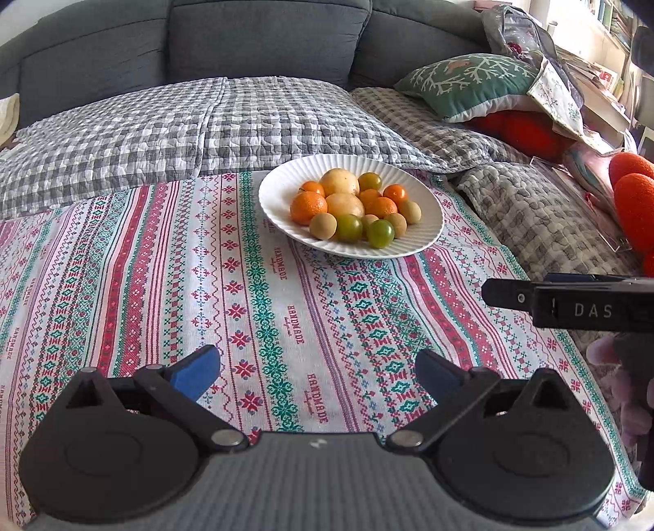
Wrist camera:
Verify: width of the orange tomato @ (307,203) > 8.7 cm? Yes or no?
No
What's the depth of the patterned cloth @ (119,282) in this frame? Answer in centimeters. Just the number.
26.0
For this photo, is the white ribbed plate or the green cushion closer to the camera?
white ribbed plate
